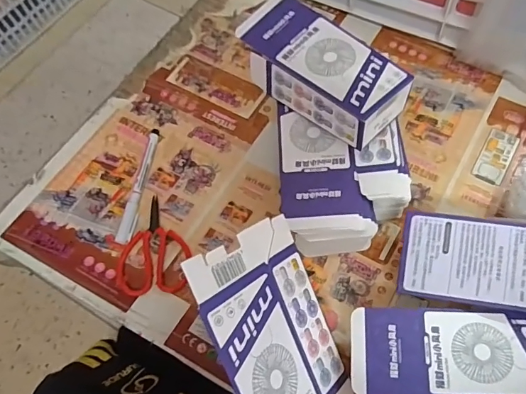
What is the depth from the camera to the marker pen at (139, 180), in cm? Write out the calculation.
Edges: (159, 131), (120, 244)
True span across the line of sight ≈ 13.4 cm
Span in pixels = √((159 - 120)² + (244 - 131)²) = 120 px
Focal length ≈ 420 px
Distance from the camera = focal length · true span / span in pixels = 420 · 13.4 / 120 = 46.9 cm
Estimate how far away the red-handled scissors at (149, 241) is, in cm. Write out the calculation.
Edges: (156, 196), (156, 287)
True span across the line of sight ≈ 9.6 cm
Span in pixels = 287 - 196 = 91 px
Distance from the camera = focal length · true span / span in pixels = 420 · 9.6 / 91 = 44.3 cm
